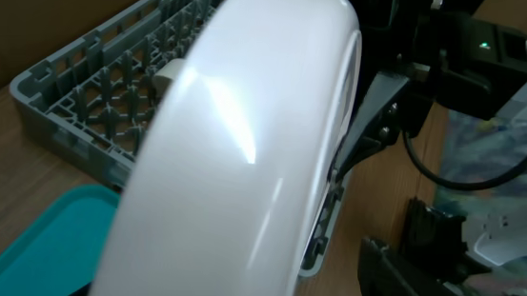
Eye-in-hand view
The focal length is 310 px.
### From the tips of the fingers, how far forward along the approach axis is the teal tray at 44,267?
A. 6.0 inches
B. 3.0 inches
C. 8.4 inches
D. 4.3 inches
C

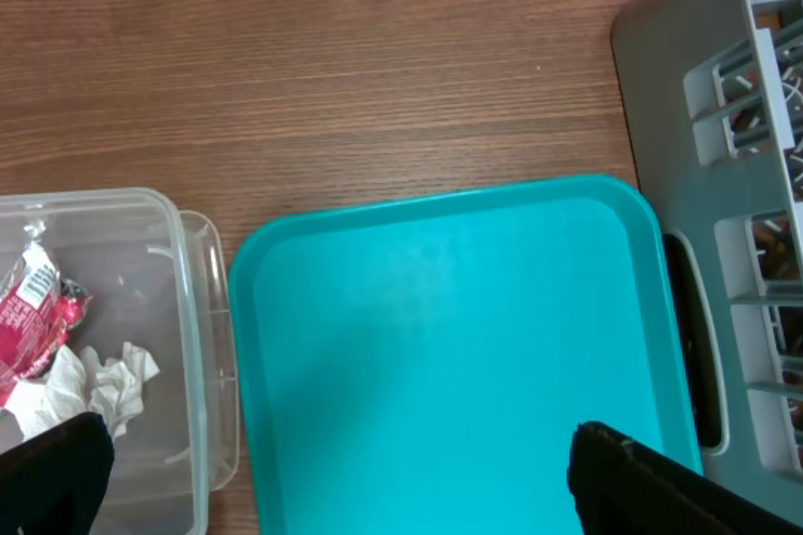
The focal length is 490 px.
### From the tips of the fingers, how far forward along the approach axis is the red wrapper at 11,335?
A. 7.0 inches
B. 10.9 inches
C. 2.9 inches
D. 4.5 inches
A

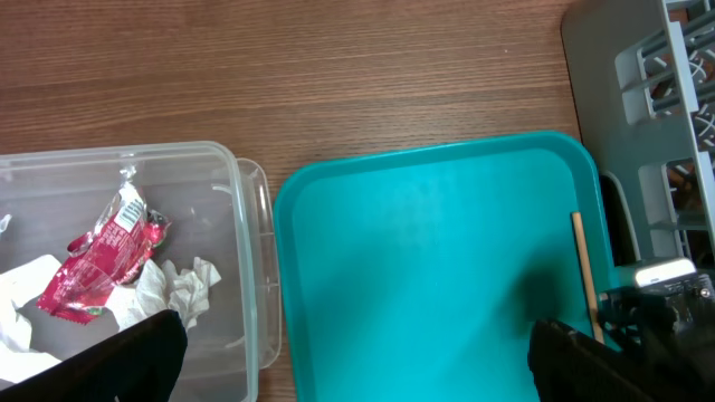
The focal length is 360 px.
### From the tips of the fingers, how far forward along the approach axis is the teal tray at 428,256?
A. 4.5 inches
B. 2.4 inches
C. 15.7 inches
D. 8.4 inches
D

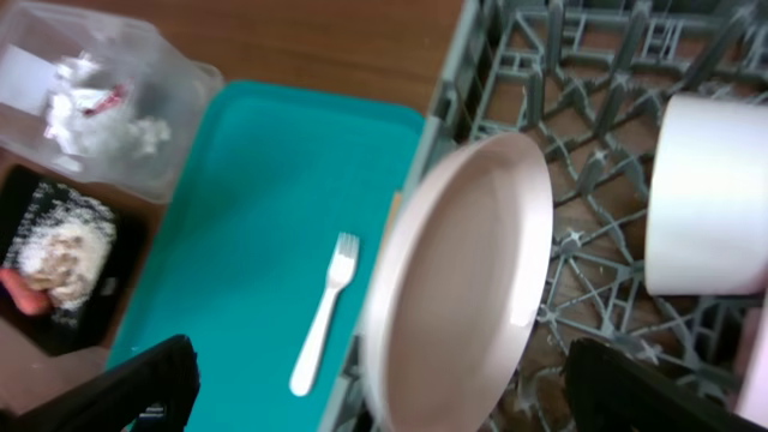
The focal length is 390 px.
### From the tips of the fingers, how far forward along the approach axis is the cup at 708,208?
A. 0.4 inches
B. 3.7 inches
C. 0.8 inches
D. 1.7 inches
B

